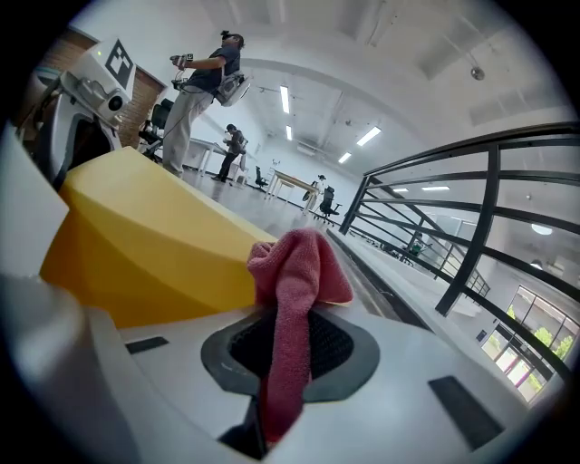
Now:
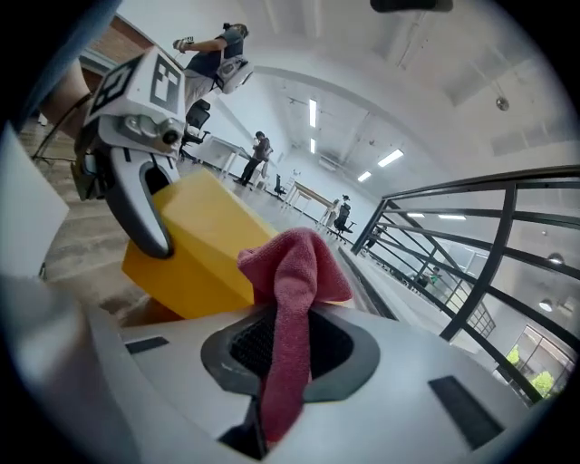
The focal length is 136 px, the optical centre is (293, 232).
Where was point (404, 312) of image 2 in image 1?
[400, 283]
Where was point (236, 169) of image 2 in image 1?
[212, 166]
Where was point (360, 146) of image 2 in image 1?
[336, 127]
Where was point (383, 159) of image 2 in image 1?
[362, 138]
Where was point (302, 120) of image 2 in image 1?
[275, 108]
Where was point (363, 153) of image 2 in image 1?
[341, 134]
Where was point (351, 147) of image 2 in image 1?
[327, 130]
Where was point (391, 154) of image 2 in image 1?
[368, 132]
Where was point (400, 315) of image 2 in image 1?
[396, 287]
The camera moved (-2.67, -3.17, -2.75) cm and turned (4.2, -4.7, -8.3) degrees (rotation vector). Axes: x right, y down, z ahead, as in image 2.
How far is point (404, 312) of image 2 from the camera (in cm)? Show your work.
In image 1: (400, 283)
Lens distortion: too large to triangulate
Depth by eye ≈ 59.1 cm
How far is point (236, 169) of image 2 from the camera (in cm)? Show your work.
In image 1: (212, 166)
Lens distortion: too large to triangulate
Depth by eye ≈ 411.3 cm
